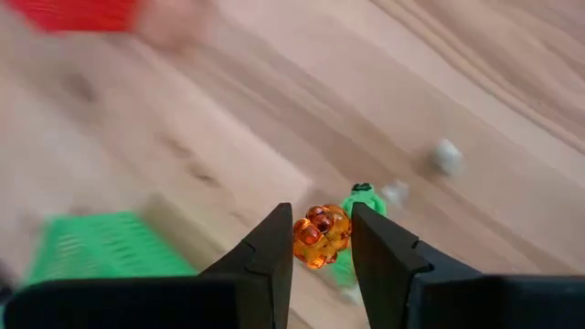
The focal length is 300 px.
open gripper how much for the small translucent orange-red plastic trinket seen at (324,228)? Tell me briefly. Around 2cm across.
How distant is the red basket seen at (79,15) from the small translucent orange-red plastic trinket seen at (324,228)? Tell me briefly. Close to 20cm.
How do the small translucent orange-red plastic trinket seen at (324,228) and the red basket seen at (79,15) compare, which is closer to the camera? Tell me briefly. It's the small translucent orange-red plastic trinket.
